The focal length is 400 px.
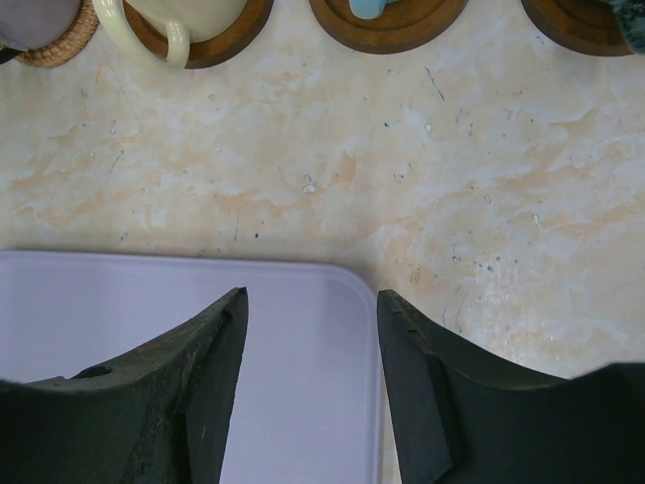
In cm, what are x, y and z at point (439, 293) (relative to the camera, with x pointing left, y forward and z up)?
(-7.1, 23.8, -2.9)

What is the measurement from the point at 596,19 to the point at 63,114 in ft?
1.171

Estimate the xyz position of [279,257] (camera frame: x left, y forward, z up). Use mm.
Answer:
(28, 258, -8)

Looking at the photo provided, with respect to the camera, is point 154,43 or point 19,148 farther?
point 19,148

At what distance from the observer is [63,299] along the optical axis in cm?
28.3

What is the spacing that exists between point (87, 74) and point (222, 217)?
15.6 centimetres

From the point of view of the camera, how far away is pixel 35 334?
0.286m

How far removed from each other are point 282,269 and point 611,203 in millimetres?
197

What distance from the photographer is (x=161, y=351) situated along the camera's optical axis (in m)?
0.088

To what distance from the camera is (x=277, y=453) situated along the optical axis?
0.249 meters

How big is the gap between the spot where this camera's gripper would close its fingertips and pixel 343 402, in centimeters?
12.3

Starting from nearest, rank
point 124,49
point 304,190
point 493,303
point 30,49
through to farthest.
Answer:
1. point 124,49
2. point 493,303
3. point 304,190
4. point 30,49

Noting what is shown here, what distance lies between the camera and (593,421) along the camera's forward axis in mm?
40

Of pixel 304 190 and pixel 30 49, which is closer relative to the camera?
pixel 304 190

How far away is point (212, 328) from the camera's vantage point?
104mm

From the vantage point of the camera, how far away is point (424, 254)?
0.241 meters

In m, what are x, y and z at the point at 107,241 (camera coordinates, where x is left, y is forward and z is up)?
(0.154, 0.282, 0.003)

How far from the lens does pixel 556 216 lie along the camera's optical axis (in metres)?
0.228

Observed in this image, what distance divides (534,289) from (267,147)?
0.614 feet

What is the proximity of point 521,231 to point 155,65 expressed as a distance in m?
0.232

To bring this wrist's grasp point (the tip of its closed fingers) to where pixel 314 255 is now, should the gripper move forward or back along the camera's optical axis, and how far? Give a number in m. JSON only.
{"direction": "forward", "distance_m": 0.104}

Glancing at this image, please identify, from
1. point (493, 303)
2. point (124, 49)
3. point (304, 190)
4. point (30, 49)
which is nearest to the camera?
point (124, 49)

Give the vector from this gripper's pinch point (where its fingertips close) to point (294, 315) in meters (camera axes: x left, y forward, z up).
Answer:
(0.014, 0.103, -0.024)

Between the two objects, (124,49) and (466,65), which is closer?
(124,49)

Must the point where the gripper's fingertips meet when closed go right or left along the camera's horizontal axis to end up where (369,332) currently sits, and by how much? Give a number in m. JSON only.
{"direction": "right", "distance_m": 0.033}

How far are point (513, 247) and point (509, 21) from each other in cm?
13.8

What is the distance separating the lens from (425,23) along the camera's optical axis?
0.238 metres
